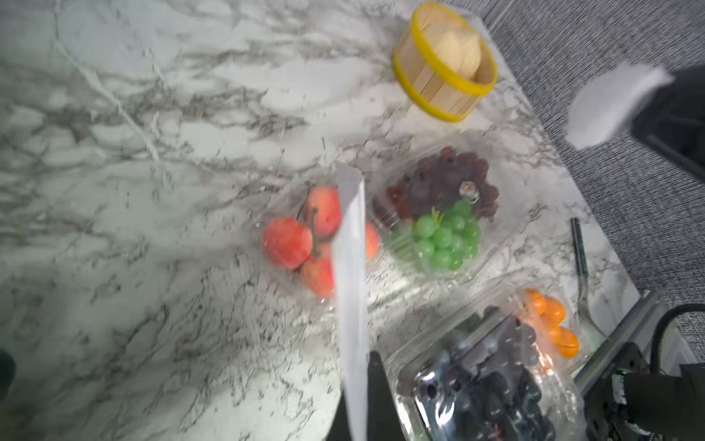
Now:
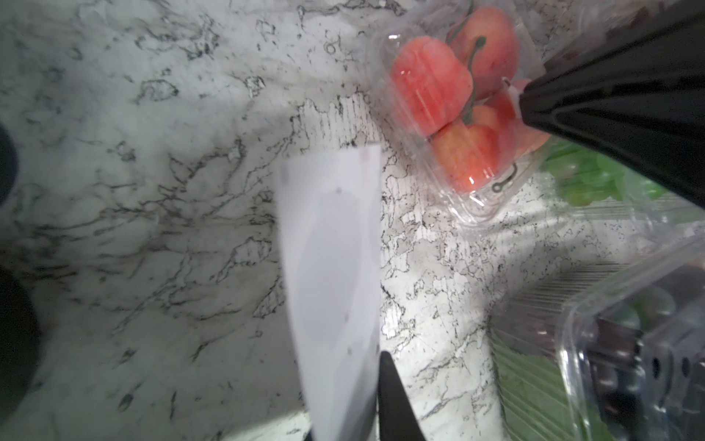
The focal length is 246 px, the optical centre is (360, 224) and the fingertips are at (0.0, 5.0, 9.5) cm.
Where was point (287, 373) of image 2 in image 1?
out of view
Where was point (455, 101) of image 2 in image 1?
[301, 250]
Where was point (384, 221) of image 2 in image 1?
[278, 330]
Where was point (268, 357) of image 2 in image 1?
out of view
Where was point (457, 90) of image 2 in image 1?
[301, 243]
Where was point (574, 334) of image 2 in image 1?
[392, 383]
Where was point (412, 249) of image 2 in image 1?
[303, 344]
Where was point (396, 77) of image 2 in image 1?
[263, 245]
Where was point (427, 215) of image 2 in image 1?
[313, 314]
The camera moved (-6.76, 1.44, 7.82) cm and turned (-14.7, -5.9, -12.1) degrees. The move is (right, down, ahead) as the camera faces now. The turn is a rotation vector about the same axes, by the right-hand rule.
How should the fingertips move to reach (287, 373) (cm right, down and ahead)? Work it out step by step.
Same point in image 1: out of view, so can't triangulate
Estimated depth: about 11.4 cm
Right of the camera: about -3.4 cm
Down from the camera: about 6.5 cm
From the fingertips = (right, down, depth) - fingertips = (-3.4, 6.5, 11.4) - (0.0, 5.0, 9.5) = (-3.4, 1.5, 1.9) cm
Between the fingers? no
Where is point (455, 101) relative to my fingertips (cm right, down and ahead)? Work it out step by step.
Same point in image 1: (301, 250)
Lens distortion: small
Corrected for the turn = (301, 250) rotated by (14.7, 5.9, 12.1) degrees = (329, 177)
Disparity in x = 329 - 455 = -126 px
Pixels from centre = 329 - 360 = -31 px
Depth = (focal length * move right - pixels from centre * move ahead) / disparity = (246 * (-6.76) - (-31) * 7.82) / (-126) = (-1662.96 - (-242.42)) / (-126) = -1420.54 / (-126) = 11.3 cm
Right of the camera: about 4.4 cm
Down from the camera: about -5.3 cm
From the fingertips = (right, down, depth) - fingertips = (4.4, -5.3, 11.3) - (0.0, 5.0, 9.5) = (4.4, -10.3, 1.8) cm
Between the fingers? no
